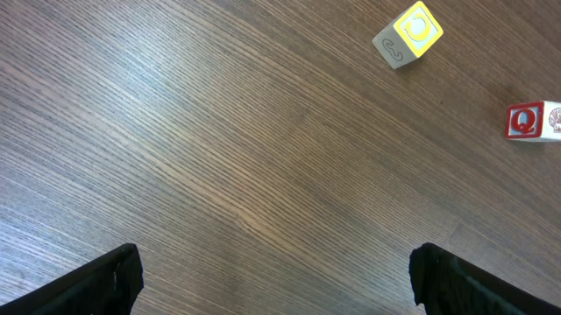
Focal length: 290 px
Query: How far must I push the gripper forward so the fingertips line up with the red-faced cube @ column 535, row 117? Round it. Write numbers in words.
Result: Fifteen centimetres
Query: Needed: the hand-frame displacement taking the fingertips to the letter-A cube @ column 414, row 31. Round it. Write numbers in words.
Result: Nine centimetres to the right, seven centimetres up, fifteen centimetres forward
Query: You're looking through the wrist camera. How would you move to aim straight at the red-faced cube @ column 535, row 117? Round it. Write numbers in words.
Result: Twenty-one centimetres to the right, zero centimetres up
